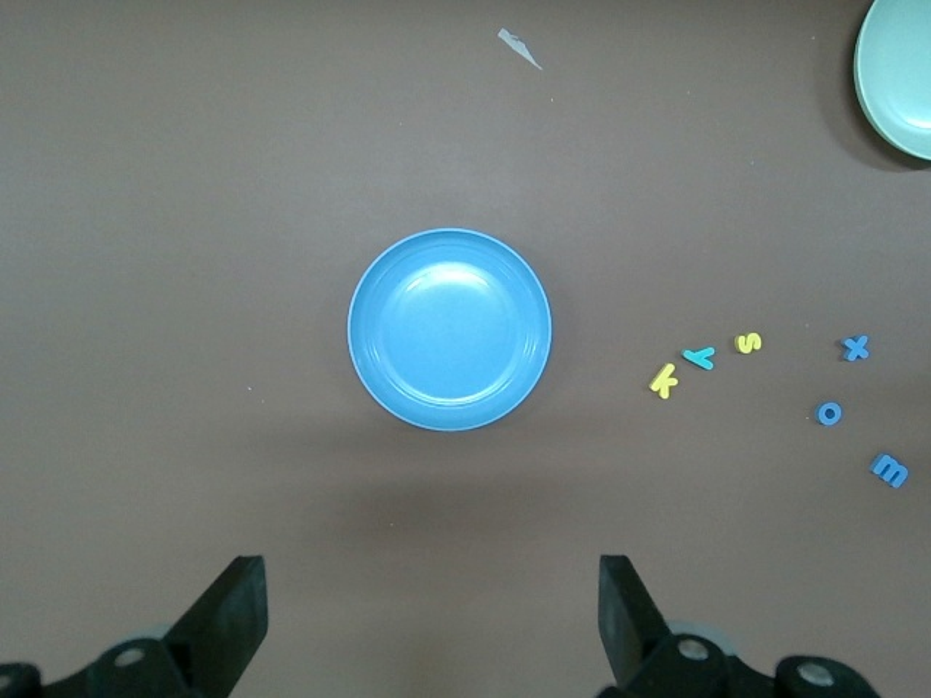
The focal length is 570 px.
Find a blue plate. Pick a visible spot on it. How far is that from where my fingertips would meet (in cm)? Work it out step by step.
Where the fingertips would meet: pixel (434, 568), depth ~ 16.4 cm
Blue plate: pixel (451, 330), depth ~ 56.7 cm
Forward = object depth - fingertip depth = 56.7 - 16.4 = 40.3 cm
Right of the fingertips ~ -0.8 cm
Down from the fingertips ~ -8.7 cm
Distance = sqrt(forward**2 + right**2 + down**2) = sqrt(40.3**2 + (-0.8)**2 + (-8.7)**2) = 41.2 cm
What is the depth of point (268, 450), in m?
0.577
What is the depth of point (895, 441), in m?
0.608
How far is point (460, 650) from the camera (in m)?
0.609
